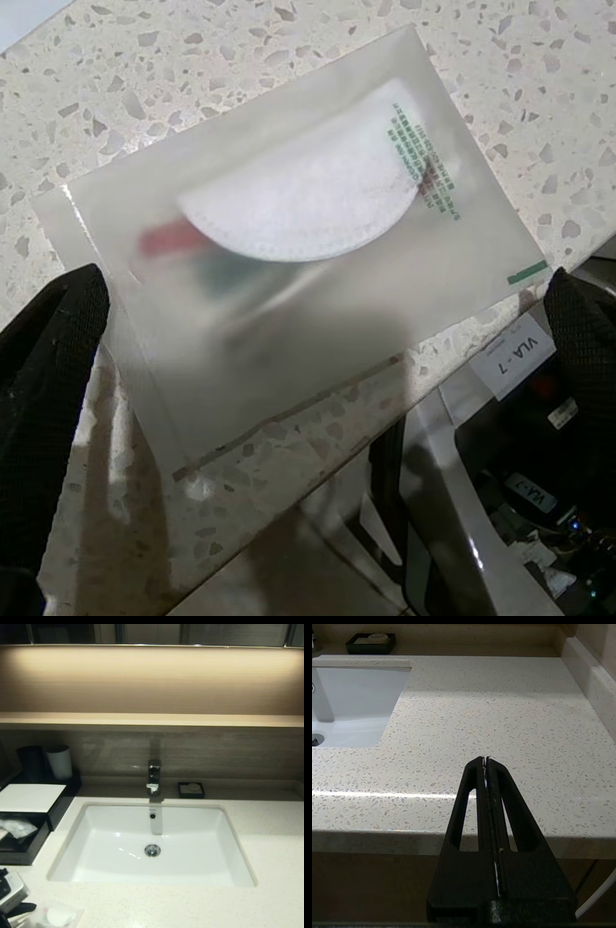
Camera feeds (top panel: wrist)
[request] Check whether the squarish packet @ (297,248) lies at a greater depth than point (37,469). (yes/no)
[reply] yes
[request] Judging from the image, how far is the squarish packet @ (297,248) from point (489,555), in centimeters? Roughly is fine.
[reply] 68 centimeters
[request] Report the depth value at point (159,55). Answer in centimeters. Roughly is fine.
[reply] 15 centimeters
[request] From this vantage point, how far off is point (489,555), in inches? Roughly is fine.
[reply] 28 inches
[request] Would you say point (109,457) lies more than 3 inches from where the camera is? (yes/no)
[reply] yes
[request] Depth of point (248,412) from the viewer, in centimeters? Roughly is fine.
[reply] 14 centimeters
